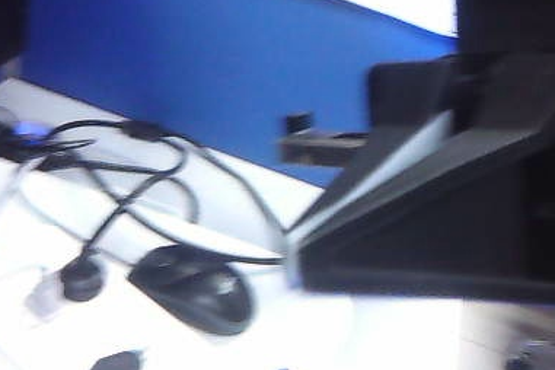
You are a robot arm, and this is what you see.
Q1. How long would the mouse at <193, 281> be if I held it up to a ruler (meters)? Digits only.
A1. 0.101

